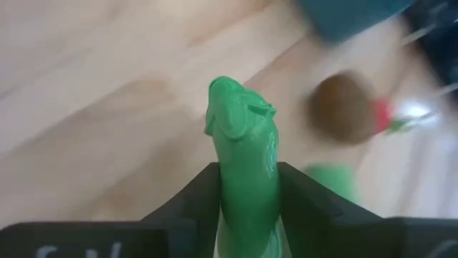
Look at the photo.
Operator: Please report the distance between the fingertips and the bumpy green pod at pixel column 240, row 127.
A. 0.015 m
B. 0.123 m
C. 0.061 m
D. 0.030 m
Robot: D
